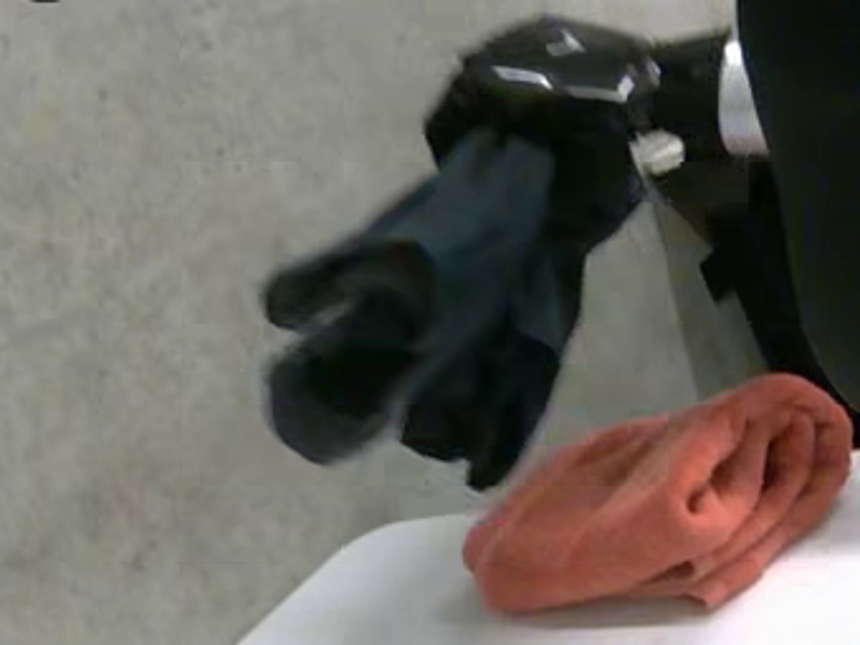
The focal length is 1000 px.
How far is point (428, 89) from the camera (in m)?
1.252
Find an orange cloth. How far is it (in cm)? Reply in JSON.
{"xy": [661, 497], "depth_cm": 53.3}
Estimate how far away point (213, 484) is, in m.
0.840
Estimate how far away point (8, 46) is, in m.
0.800
